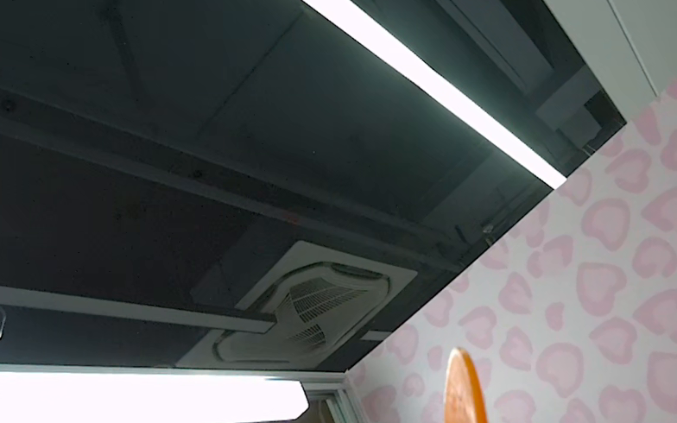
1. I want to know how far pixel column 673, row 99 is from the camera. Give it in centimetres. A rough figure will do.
71 cm.
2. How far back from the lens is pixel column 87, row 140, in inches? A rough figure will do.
91 in.
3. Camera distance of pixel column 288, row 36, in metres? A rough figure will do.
2.75 m.
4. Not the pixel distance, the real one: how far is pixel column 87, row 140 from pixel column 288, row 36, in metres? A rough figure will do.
0.91 m.
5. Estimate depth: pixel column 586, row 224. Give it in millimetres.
760 mm.
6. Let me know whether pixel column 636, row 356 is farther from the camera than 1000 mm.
No.
